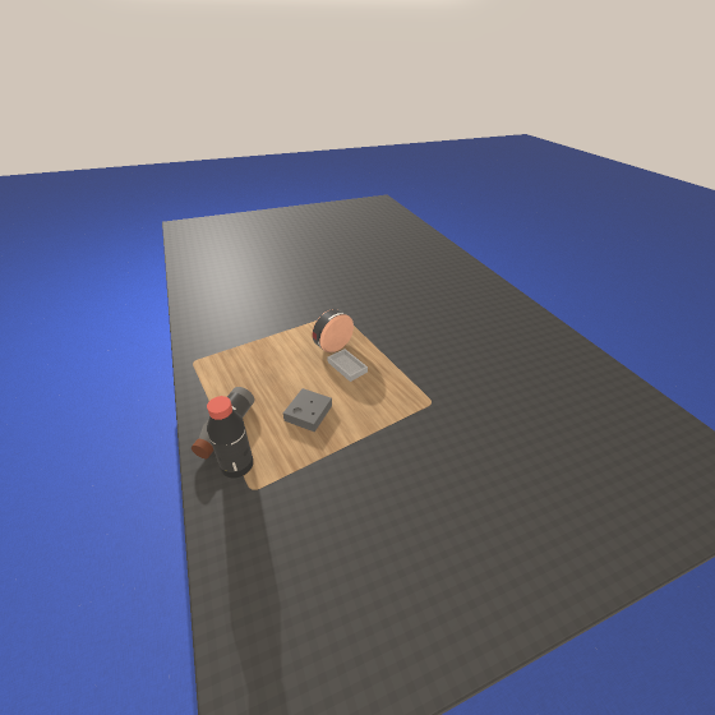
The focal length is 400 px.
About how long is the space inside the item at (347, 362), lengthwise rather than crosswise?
7 centimeters.
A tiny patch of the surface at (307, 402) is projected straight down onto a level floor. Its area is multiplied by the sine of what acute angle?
89°.
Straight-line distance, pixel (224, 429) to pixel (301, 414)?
16 centimeters.
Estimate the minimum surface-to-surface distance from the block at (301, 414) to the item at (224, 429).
8 centimeters.
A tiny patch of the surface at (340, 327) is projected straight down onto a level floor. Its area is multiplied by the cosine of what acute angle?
90°.
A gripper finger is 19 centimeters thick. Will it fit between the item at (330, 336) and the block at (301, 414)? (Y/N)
N.
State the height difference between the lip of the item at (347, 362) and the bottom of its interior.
1 centimeter.
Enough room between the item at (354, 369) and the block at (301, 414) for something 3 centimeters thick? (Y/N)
Y.
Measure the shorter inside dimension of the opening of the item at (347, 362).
4 centimeters.
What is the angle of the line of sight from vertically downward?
50°.
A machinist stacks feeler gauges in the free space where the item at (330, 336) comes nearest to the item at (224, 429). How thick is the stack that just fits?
25 centimeters.
